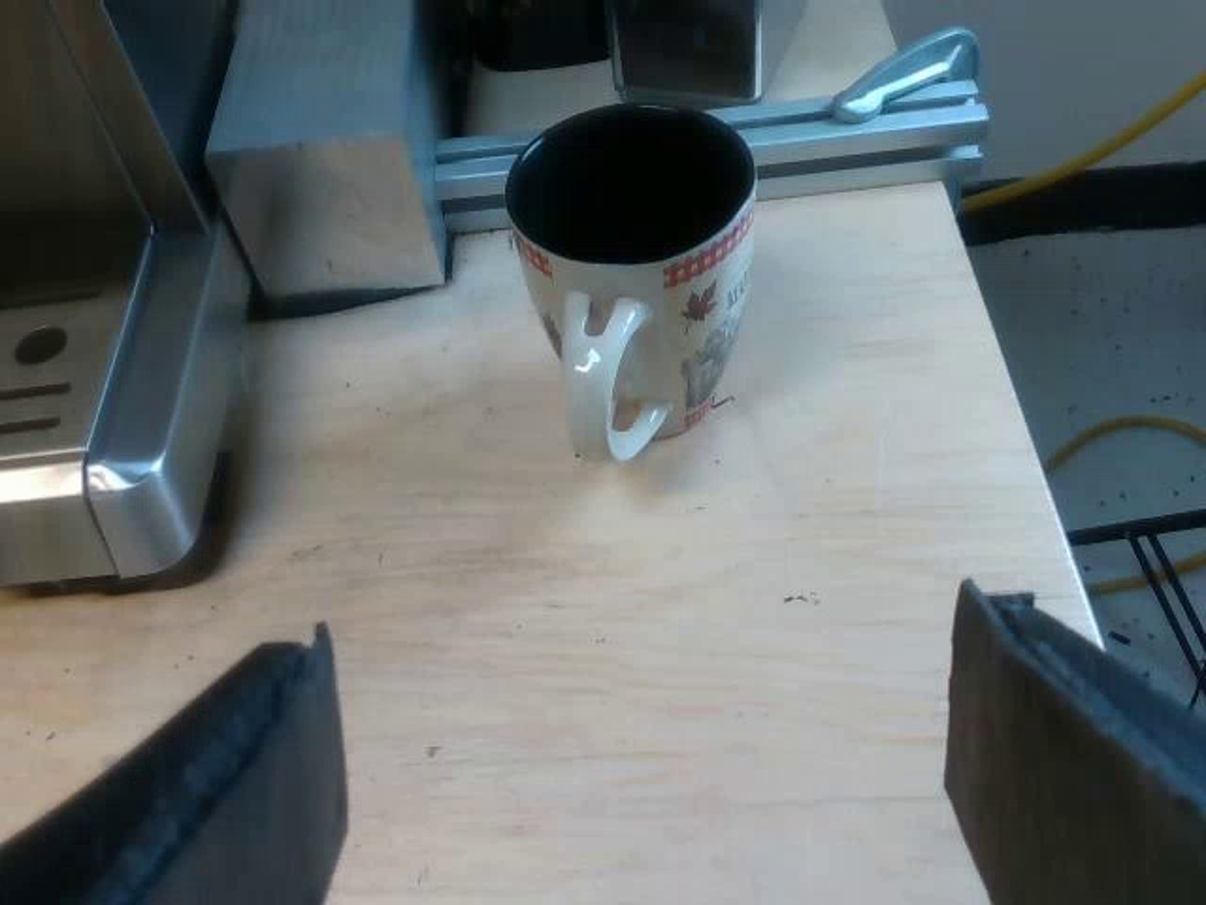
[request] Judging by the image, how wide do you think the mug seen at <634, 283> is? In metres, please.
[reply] 0.076 m
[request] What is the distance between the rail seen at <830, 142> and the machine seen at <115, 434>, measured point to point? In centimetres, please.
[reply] 31.0 cm
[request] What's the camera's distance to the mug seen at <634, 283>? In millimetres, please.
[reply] 358 mm
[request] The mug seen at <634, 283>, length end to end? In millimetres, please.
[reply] 116 mm
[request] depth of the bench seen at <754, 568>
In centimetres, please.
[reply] 40.2 cm
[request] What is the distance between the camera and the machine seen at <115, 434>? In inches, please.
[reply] 15.5 in
